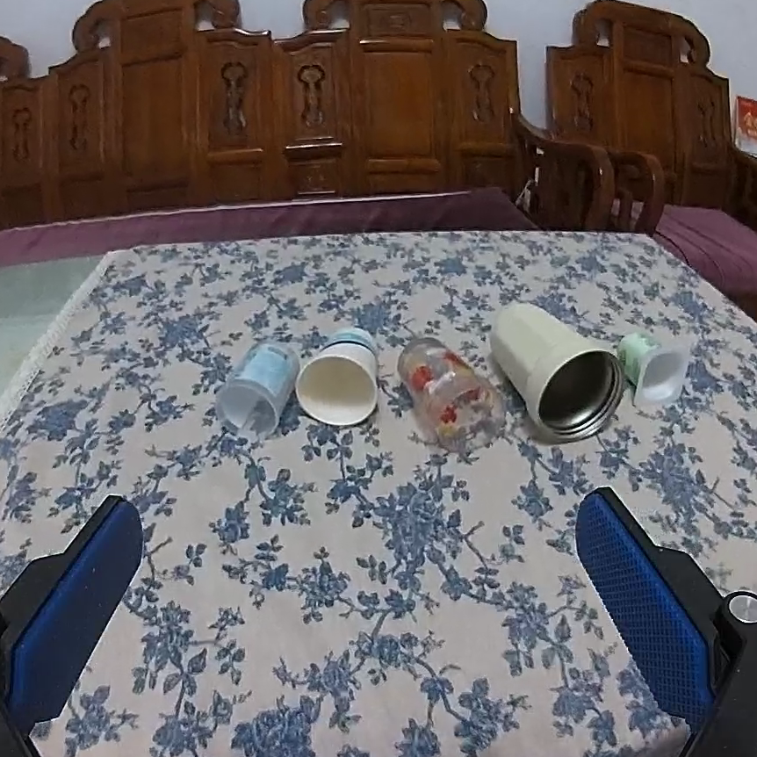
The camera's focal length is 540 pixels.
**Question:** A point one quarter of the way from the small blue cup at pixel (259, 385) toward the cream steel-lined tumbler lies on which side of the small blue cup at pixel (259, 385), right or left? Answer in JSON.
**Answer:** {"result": "right"}

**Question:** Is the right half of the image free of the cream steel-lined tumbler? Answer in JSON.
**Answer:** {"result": "no"}

